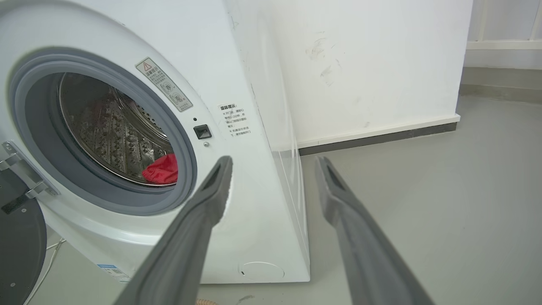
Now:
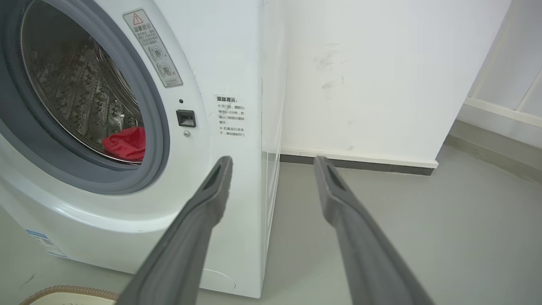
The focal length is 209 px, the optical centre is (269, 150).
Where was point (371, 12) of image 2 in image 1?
out of view
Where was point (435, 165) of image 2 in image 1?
[457, 118]
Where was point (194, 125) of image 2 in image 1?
[210, 136]
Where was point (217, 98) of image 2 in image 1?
[221, 108]
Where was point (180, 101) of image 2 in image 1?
[194, 119]
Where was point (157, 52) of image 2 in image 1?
[168, 86]
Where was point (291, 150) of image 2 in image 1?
[307, 142]
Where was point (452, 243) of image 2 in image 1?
[493, 190]
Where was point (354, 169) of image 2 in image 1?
[376, 144]
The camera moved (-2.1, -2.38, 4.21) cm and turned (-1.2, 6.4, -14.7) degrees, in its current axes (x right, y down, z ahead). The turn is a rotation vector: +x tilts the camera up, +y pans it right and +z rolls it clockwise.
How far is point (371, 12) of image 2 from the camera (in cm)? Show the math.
Same point in image 1: out of view, so can't triangulate
Estimated depth: about 62.6 cm
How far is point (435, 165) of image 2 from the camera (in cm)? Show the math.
Same point in image 1: (457, 118)
Lens distortion: too large to triangulate
Estimated depth: about 86.6 cm
